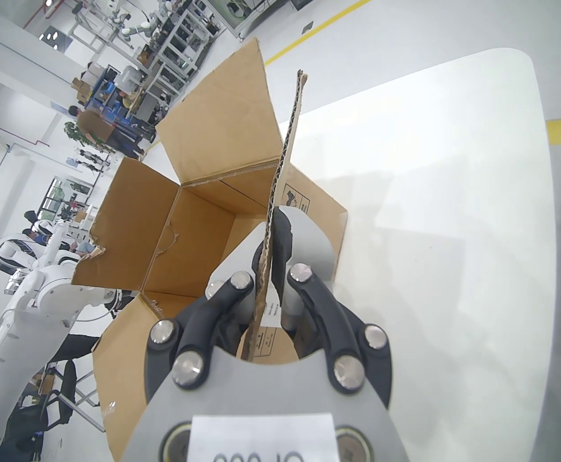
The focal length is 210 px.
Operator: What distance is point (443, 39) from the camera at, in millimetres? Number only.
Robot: 988
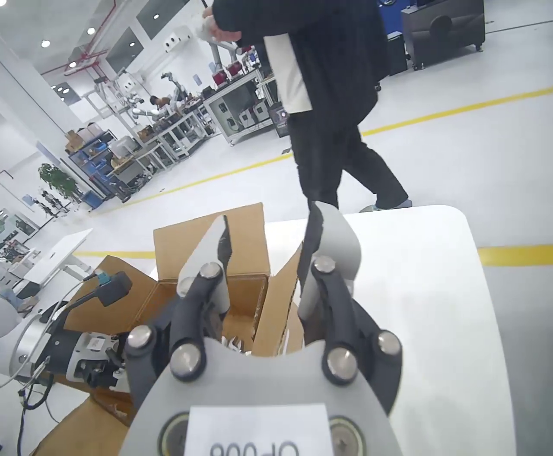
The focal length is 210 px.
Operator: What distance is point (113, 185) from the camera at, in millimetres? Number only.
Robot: 4607
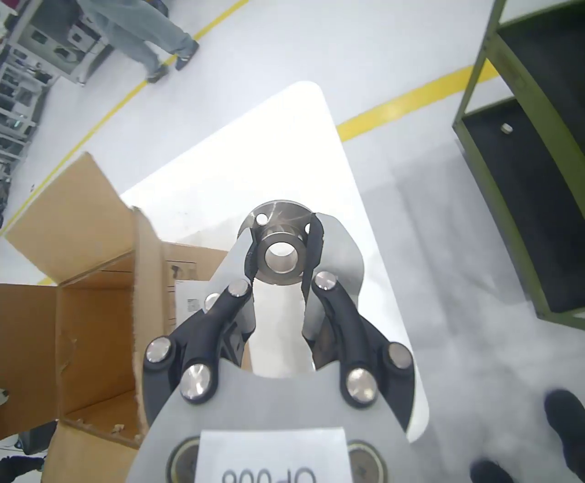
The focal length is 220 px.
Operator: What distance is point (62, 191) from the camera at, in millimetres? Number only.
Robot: 272
